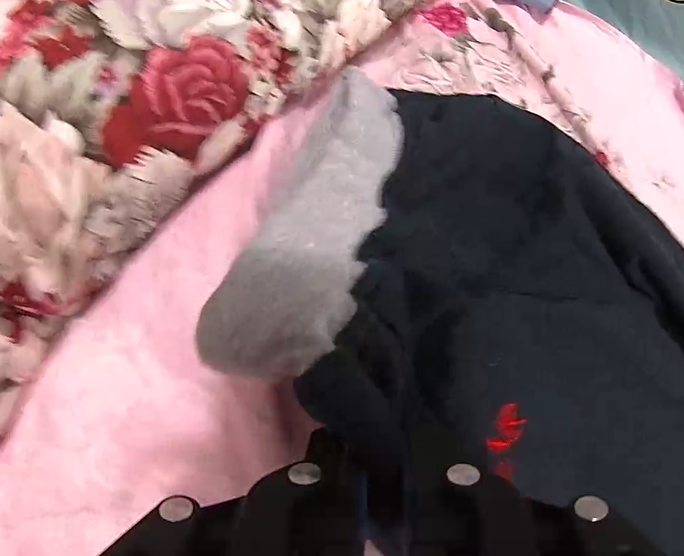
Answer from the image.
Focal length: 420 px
### what is distance of the spot at pixel (198, 15) to the camera
No need to be exact.
6 in.

### How far does the spot at pixel (232, 78) lie from the point of view of this shot? No need to be exact.
7 in.

### Which of the spot at pixel (431, 40) and the spot at pixel (258, 73) is the camera farther from?
The spot at pixel (431, 40).

### Which is further into the scene, the spot at pixel (150, 15) or the spot at pixel (541, 236)?
The spot at pixel (541, 236).

### I want to know how far the spot at pixel (487, 327) is from the camera. No need to be exact.
7 in.

